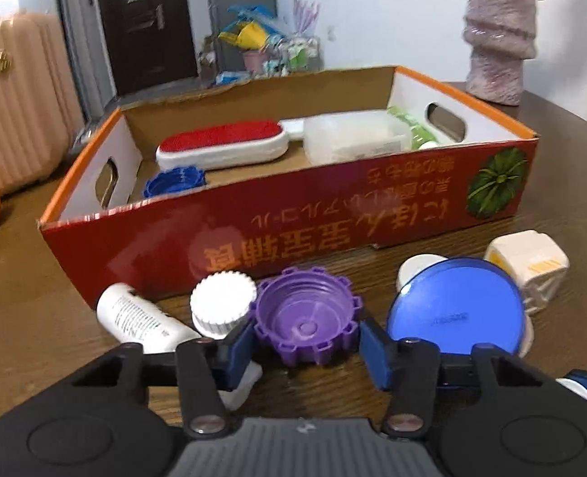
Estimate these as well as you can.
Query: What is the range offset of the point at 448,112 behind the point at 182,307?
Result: around 95 mm
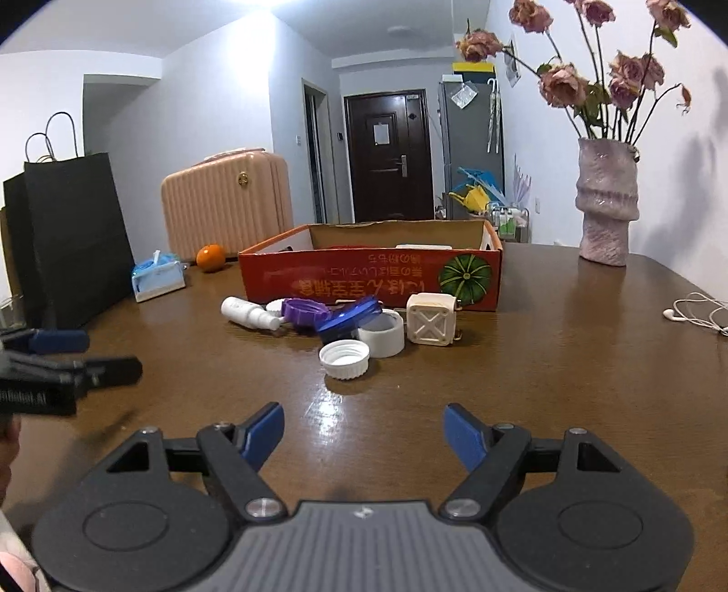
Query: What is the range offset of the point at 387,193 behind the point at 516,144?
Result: around 2631 mm
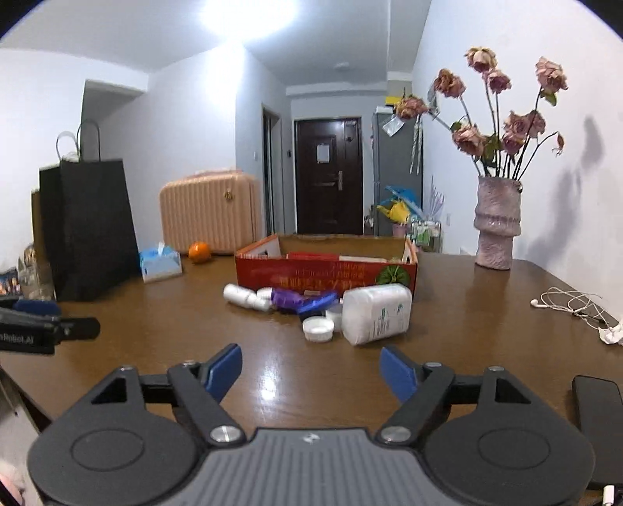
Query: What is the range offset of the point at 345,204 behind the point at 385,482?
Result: around 4907 mm
